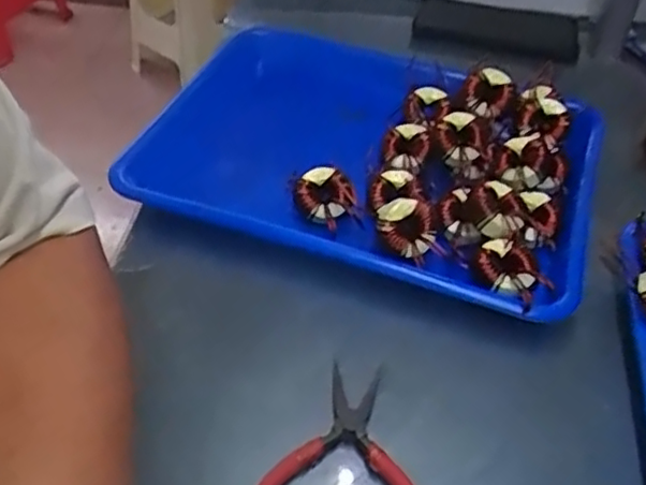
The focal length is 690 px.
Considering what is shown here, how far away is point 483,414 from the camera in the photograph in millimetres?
405

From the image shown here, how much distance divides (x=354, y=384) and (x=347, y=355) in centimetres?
1.9

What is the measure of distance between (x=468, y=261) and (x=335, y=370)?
117mm

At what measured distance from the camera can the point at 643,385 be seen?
1.311 ft

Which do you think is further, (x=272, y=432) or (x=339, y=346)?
(x=339, y=346)

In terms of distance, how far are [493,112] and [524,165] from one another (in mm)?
70

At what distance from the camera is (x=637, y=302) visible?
0.41 m

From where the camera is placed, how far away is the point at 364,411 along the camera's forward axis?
0.39 metres

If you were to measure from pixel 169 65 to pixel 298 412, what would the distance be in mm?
1890

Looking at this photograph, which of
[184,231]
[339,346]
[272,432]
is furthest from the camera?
[184,231]

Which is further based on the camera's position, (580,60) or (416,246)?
(580,60)

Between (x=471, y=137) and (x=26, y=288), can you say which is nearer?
(x=26, y=288)

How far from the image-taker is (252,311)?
1.482ft

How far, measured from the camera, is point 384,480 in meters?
0.37

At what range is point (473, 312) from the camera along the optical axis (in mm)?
435

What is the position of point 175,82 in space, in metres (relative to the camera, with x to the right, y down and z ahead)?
(-0.447, -0.485, 2.099)

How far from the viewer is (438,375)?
1.351ft

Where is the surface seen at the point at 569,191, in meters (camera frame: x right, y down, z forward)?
(0.178, -0.037, 0.501)

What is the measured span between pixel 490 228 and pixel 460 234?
26 millimetres

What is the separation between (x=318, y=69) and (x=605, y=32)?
0.28 m

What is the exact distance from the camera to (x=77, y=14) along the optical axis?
7.981ft

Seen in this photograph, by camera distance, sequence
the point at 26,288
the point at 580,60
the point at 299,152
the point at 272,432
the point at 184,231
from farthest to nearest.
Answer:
the point at 580,60, the point at 299,152, the point at 184,231, the point at 272,432, the point at 26,288

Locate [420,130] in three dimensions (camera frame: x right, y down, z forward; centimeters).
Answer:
(7.5, -8.7, 53.9)
